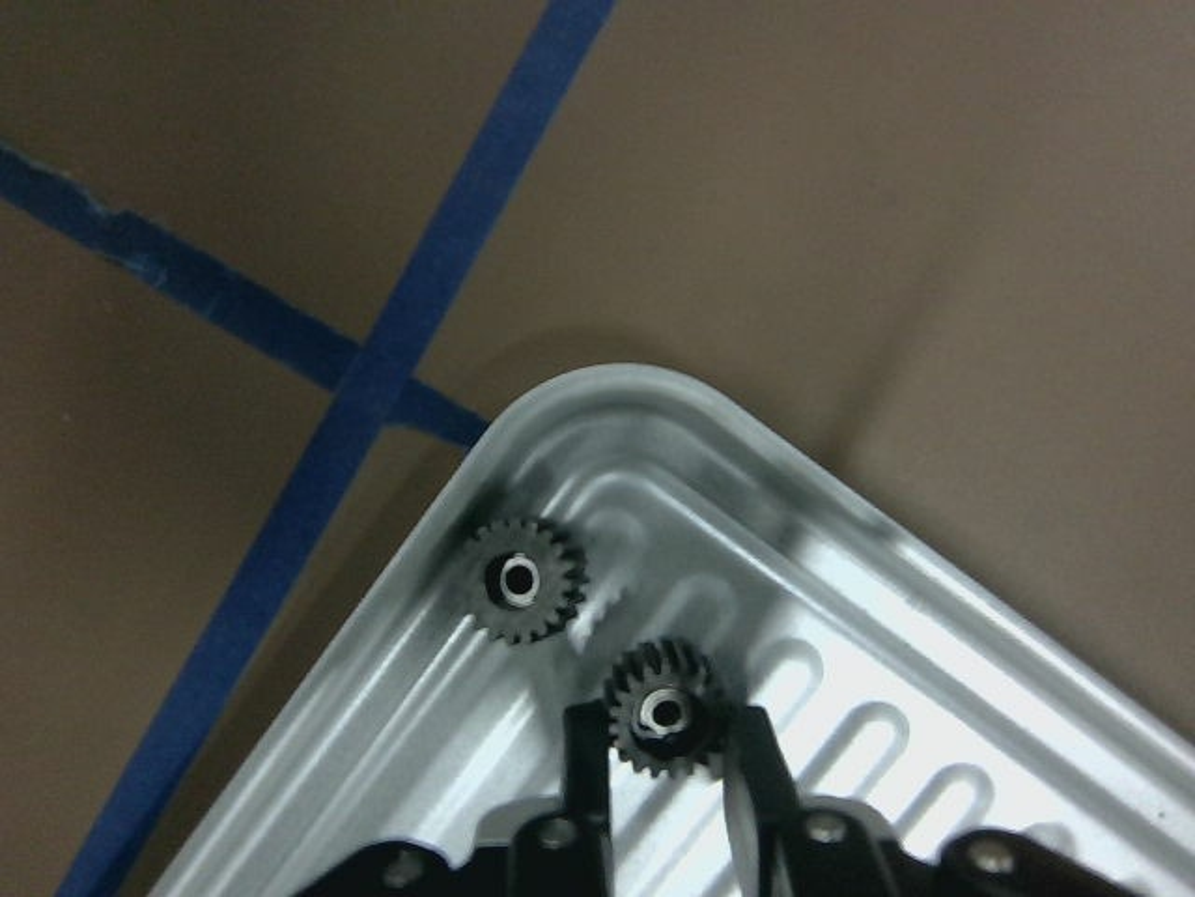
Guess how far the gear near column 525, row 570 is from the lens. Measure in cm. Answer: about 14.8cm
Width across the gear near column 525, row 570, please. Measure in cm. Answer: about 2.0cm
